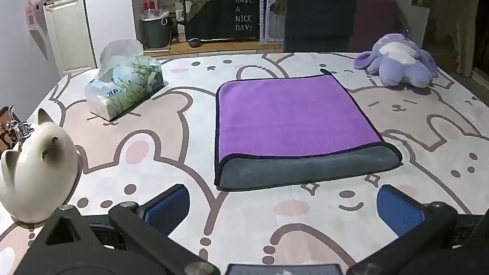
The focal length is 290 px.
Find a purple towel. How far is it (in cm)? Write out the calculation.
Pixel: (292, 118)
Edges: (214, 138), (369, 120)
Size in pixels = sqrt((369 - 214)^2 + (138 - 120)^2) = 156 px
Physical size ≈ 30.5 cm
Depth = focal length * physical size / size in pixels = 290 * 30.5 / 156 = 56.7 cm
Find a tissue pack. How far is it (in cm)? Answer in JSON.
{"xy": [126, 82], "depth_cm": 53.1}
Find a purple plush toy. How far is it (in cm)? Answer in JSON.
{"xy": [398, 63], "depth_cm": 67.9}
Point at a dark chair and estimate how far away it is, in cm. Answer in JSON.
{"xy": [319, 19], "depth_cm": 141.6}
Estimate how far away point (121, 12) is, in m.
1.92
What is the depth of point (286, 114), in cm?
56.7
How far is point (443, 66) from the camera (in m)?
2.75
